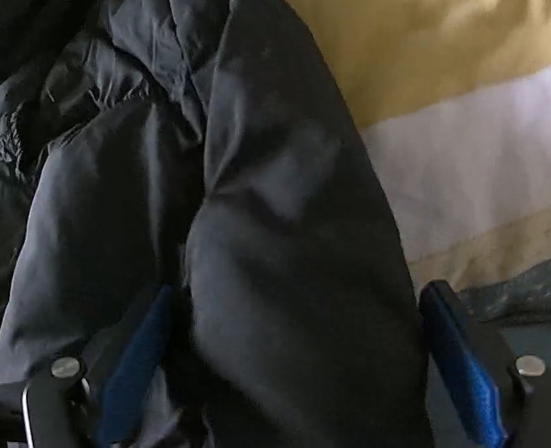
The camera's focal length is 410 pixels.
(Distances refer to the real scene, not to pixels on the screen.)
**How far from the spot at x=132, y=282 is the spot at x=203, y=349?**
4.2 cm

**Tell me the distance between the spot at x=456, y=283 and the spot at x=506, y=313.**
2.6 cm

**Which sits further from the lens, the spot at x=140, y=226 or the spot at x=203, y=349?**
the spot at x=140, y=226

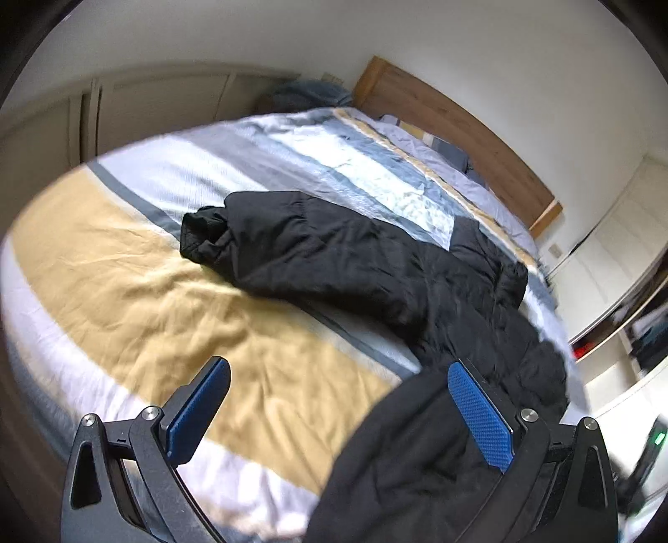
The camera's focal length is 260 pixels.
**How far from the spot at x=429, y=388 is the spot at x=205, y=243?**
30.5 cm

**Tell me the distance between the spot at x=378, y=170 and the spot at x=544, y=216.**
172.1 cm

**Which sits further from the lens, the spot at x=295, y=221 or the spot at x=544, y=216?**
the spot at x=544, y=216

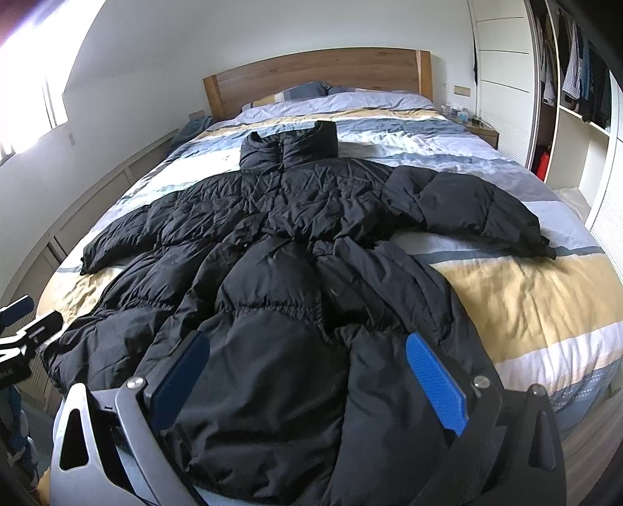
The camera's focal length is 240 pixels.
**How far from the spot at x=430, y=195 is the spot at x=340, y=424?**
38.4 cm

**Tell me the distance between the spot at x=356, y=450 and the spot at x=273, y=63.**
215.3 cm

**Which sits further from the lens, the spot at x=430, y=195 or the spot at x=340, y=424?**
the spot at x=430, y=195

